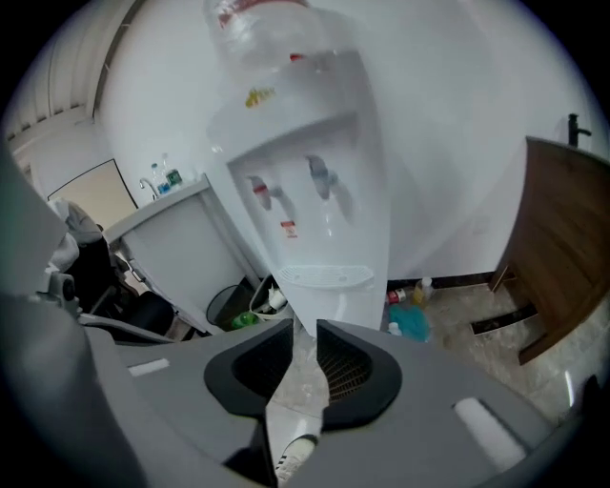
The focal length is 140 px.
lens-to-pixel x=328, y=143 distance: 17.9cm
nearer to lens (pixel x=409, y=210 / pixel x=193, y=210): Pixel x=409, y=210
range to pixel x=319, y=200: 24.9cm
